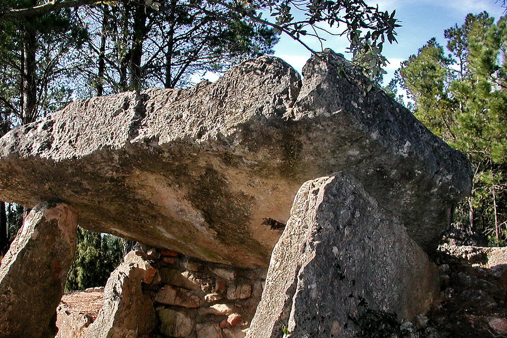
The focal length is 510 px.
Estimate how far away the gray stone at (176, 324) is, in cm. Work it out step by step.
Endpoints: (159, 323), (194, 323)
Physical size ≈ 36.1 cm
Apparent size = 194 − 159 = 35 px
Distance = focal length × physical size ÷ apparent size = 510 × 36.1 ÷ 35 = 526.0 cm
